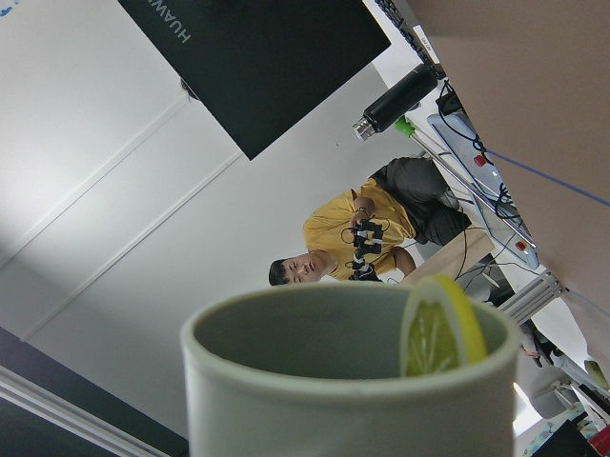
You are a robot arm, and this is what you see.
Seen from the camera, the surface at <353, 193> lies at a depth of 2.22 m.
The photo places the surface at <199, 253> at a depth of 2.84 m.
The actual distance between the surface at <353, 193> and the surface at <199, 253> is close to 1.17 m.
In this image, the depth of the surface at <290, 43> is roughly 0.74 m.
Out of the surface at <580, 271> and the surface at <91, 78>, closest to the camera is the surface at <580, 271>.
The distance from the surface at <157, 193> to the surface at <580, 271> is 2.32 m.
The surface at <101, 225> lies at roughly 2.65 m from the camera.
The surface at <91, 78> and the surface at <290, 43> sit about 2.06 m from each other.
